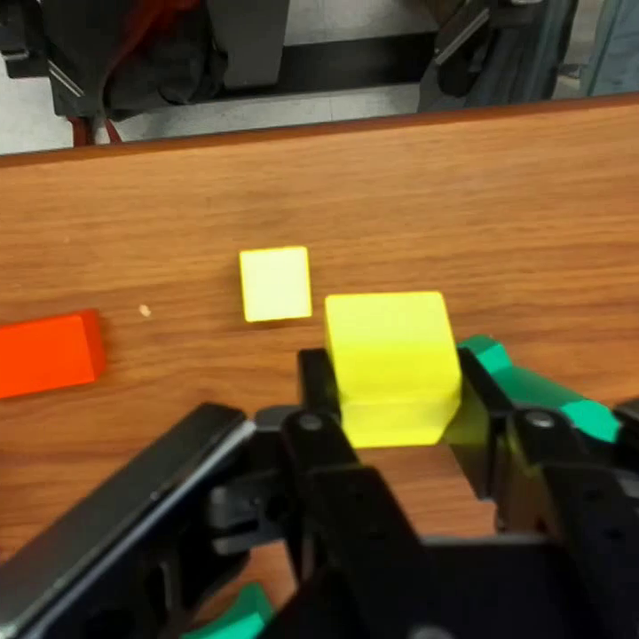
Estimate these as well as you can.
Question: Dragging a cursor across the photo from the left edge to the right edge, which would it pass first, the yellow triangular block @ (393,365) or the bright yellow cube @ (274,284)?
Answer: the bright yellow cube

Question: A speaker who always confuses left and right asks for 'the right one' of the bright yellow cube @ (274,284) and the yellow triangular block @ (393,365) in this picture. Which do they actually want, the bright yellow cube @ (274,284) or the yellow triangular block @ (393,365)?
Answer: the bright yellow cube

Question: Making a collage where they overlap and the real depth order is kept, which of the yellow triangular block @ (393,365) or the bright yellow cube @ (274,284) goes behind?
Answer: the bright yellow cube

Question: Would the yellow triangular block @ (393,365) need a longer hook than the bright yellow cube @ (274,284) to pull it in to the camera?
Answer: no

